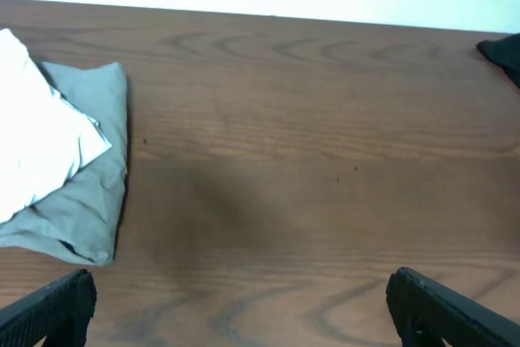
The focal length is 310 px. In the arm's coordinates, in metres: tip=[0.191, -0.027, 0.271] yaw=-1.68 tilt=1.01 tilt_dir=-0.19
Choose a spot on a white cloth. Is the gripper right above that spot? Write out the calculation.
White cloth: at (14, 140)
Going straight down, the gripper lands at: (205, 340)
Gap right in the image ≈ -0.220 m
Gap up in the image ≈ 0.180 m
Image right, in the arm's axes = (cos(yaw), sin(yaw)) = (cos(-1.68), sin(-1.68)) = (-0.109, -0.994)
Image up, in the arm's axes = (-sin(yaw), cos(yaw)) = (0.994, -0.109)
Move = gap right × image right + gap up × image up = -0.220 × (-0.109, -0.994) + 0.180 × (0.994, -0.109) = (0.203, 0.199) m
Target = tip + move = (0.191, -0.027) + (0.203, 0.199) = (0.394, 0.172) m
Distance to move = √(0.203² + 0.199²) = 0.284 m
Lined up (within 0.02 m)? 0.284 ≥ 0.02, so no
